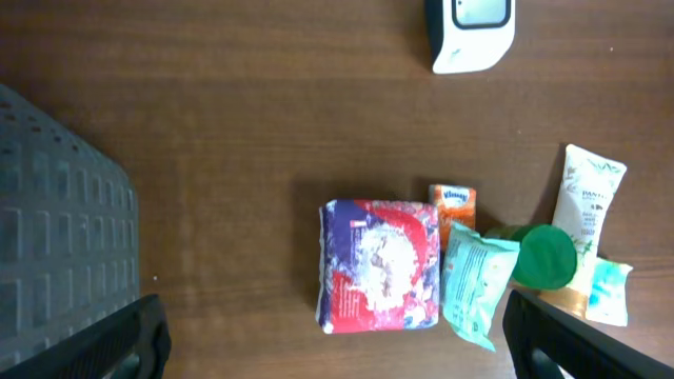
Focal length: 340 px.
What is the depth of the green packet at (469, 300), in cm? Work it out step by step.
Actual span ≈ 11.2 cm
Endpoints: (461, 336), (485, 239)
Span in pixels = sqrt((485 - 461)^2 + (336 - 239)^2) = 100 px
Depth = focal length * actual span / span in pixels = 340 * 11.2 / 100 = 38.1 cm
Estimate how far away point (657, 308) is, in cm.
44.4
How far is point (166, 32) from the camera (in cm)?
41.2
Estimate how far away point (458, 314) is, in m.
0.36
